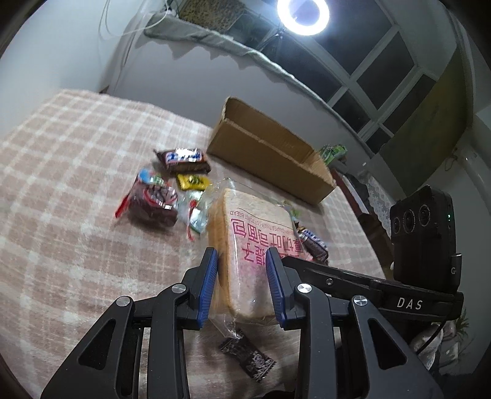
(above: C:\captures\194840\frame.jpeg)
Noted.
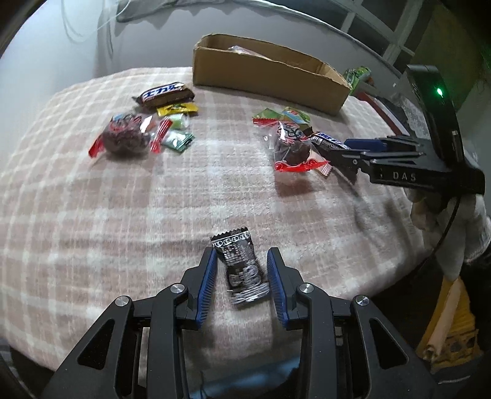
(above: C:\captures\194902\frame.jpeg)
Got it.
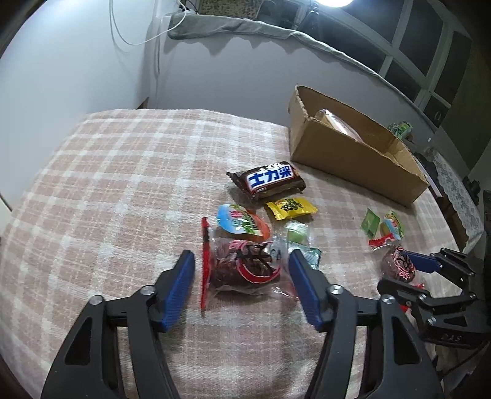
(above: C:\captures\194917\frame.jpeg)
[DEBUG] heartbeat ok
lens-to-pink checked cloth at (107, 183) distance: 15.2 cm
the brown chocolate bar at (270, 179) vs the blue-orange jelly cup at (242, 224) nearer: the blue-orange jelly cup
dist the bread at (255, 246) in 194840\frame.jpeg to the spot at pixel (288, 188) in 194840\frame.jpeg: 23.8 cm
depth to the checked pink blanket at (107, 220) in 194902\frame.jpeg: 11.9 cm
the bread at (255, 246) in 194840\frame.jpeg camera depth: 12.4 cm
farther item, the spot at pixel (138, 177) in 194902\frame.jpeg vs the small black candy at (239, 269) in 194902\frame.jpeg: the spot at pixel (138, 177) in 194902\frame.jpeg
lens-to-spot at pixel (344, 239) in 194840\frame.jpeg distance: 37.1 cm
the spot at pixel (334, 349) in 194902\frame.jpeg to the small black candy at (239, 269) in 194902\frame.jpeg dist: 7.9 cm
